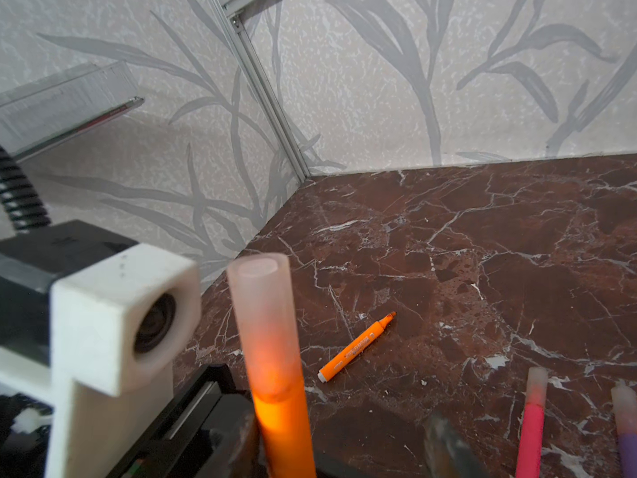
> Using the orange pen at pixel (363, 341) as the baseline, is the short translucent pinkish pen cap at pixel (626, 411) closer to the camera or farther from it?
closer
> Seen from the wrist camera, is moving the orange pen at pixel (363, 341) toward the short translucent pinkish pen cap at pixel (626, 411) a move to the right or to the left?
right
